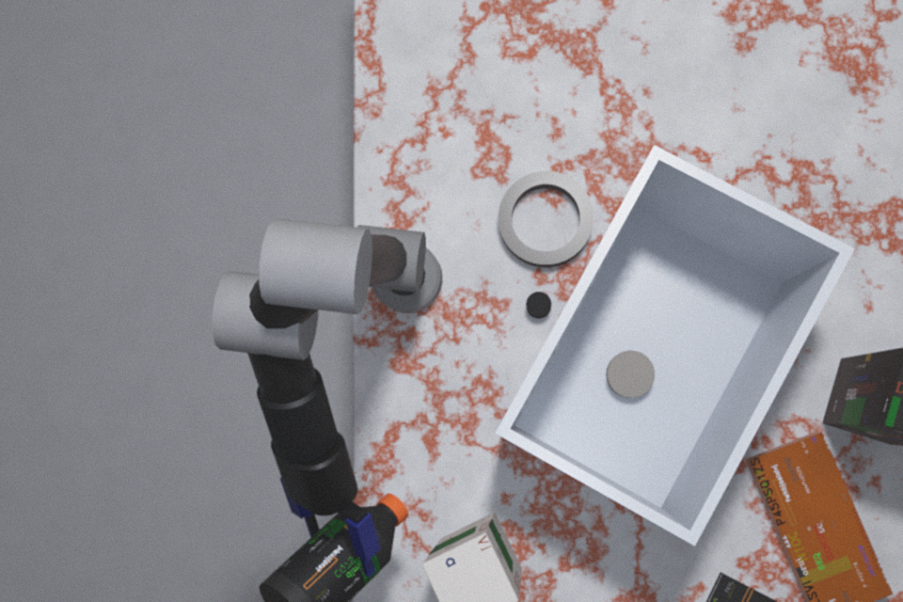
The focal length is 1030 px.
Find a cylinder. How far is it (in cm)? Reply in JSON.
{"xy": [630, 374], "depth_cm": 111.6}
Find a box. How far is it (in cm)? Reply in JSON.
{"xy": [475, 564], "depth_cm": 93.6}
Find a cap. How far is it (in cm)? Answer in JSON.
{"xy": [538, 305], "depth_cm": 113.3}
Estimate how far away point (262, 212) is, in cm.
185.9
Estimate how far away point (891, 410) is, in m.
0.92
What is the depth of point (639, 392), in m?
1.11
